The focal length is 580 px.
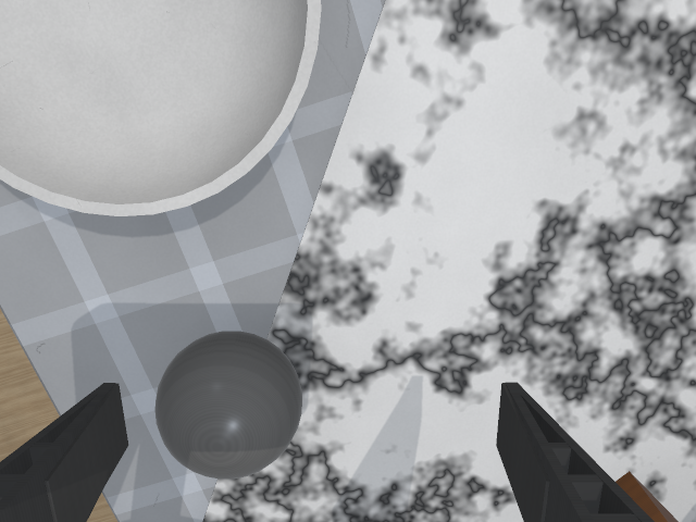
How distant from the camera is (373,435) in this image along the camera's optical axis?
190 millimetres

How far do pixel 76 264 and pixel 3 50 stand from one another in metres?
0.059

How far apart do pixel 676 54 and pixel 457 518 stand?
160 millimetres

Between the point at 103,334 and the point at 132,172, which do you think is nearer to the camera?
the point at 132,172

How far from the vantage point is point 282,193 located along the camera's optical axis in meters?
0.166

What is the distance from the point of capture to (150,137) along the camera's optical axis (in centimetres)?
15.3

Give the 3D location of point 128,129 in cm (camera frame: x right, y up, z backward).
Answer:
(-5.8, 3.5, -15.3)

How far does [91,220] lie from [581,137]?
0.460ft

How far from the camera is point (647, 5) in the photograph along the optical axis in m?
0.152

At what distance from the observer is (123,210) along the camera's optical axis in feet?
0.463

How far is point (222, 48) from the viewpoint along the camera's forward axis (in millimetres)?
149

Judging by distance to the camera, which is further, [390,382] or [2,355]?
[2,355]

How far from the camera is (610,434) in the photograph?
0.634ft

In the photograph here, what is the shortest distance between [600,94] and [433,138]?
0.047 m

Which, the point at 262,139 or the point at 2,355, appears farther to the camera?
the point at 2,355

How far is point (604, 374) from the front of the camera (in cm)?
18.6

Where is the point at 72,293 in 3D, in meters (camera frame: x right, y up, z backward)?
(-0.082, -0.010, -0.173)

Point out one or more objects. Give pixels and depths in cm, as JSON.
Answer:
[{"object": "ball", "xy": [228, 405], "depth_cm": 14.2}, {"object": "bowl", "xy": [146, 96], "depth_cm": 15.2}]
